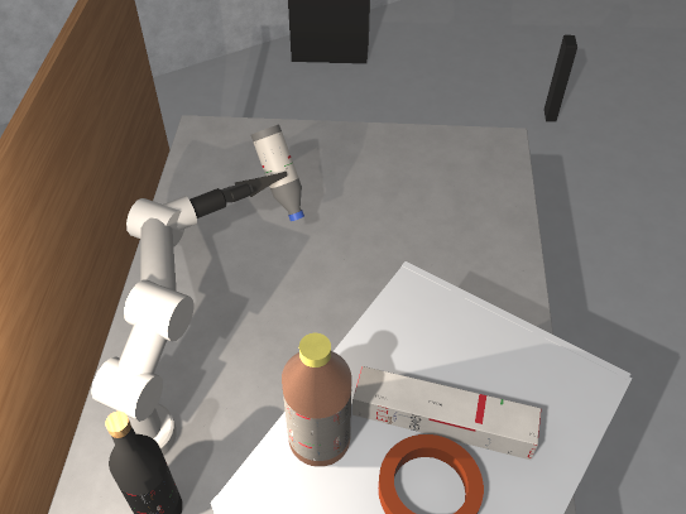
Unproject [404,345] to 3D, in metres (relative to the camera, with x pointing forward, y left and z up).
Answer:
(0.912, -0.075, -0.108)

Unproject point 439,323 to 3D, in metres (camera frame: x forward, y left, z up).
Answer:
(0.933, -0.119, -0.083)

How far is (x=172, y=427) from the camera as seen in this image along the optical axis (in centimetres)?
123.3

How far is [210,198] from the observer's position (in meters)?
1.371

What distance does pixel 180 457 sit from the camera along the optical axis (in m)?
1.233

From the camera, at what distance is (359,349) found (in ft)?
2.978

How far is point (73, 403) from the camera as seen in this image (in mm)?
1384

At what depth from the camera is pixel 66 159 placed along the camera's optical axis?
4.193ft

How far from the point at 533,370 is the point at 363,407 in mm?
214

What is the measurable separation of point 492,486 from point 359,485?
140 millimetres

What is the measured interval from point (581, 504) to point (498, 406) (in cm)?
131.1

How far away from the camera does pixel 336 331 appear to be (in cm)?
139.9

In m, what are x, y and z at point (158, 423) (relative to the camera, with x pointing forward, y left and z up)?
(1.213, 0.308, -0.279)

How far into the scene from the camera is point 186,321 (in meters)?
1.156

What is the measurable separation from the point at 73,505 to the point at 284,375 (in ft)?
2.161

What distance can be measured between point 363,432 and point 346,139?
102.6 cm

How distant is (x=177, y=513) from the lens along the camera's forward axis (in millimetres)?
1153
